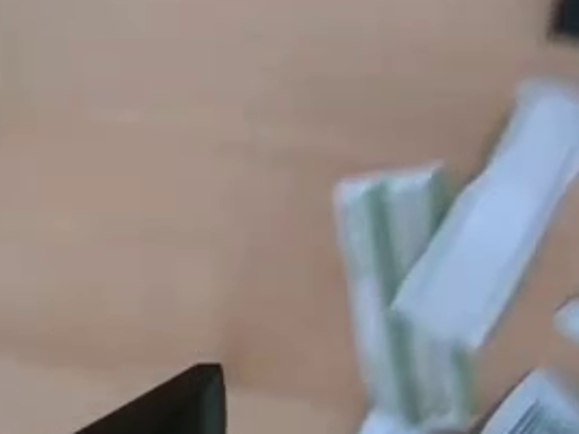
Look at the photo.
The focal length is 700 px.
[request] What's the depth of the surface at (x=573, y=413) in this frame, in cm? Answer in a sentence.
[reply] Along the camera's viewing axis, the surface at (x=573, y=413) is 22.8 centimetres out.
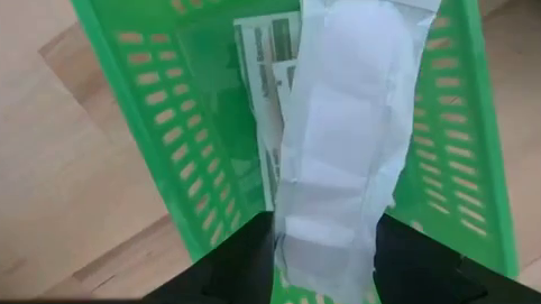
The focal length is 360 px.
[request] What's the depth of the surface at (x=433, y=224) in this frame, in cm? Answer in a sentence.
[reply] Along the camera's viewing axis, the surface at (x=433, y=224) is 16.7 centimetres out.
